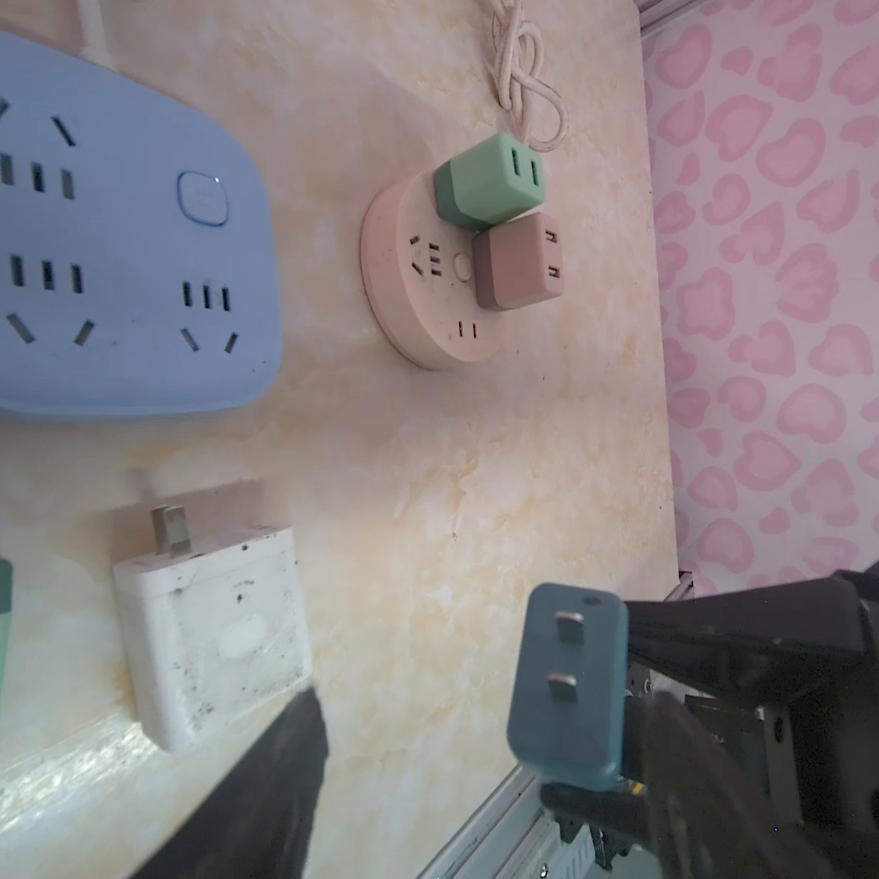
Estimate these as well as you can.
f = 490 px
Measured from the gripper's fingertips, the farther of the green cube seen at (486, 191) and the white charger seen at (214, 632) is the green cube.
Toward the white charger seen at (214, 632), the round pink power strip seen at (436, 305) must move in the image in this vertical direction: down.
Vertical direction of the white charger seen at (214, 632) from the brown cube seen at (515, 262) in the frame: down
